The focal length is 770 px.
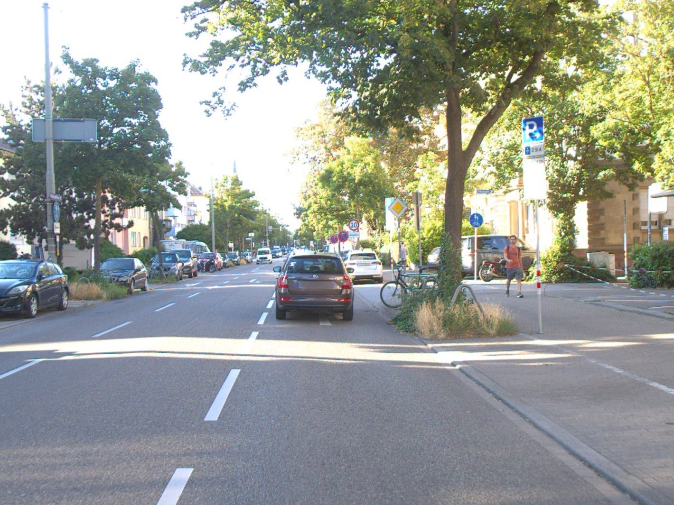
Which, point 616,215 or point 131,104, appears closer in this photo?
point 131,104

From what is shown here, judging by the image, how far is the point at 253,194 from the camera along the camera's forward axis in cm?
7899

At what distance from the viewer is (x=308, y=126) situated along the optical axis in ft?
207

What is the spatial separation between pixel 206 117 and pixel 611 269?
74.6 feet

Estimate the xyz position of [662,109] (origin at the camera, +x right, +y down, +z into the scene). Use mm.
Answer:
(10193, -4273, 24131)

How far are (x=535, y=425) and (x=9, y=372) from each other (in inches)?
268

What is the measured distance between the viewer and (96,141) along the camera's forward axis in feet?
78.5

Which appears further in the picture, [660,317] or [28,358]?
[660,317]

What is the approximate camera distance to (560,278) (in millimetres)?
31573

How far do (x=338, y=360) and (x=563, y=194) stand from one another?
23.1 m

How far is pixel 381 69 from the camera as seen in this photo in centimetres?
1514

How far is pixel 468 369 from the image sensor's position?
32.5 feet

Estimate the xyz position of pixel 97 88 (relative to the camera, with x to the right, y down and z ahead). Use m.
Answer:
(-8.76, -5.71, 27.87)

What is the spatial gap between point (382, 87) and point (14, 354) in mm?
8055

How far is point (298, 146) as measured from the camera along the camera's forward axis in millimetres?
63443

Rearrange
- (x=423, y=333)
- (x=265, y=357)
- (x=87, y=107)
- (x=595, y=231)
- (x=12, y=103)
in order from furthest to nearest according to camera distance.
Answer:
(x=12, y=103), (x=595, y=231), (x=87, y=107), (x=423, y=333), (x=265, y=357)

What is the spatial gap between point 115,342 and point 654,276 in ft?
61.0

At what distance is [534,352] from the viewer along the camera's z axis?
11.1 meters

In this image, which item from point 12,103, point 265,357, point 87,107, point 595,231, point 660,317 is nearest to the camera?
point 265,357

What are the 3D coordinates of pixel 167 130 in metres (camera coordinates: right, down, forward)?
(-6.43, -4.42, 28.99)

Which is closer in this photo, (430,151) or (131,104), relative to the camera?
(131,104)

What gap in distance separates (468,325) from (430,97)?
4.38 metres

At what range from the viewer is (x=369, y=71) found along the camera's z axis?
13.9 metres
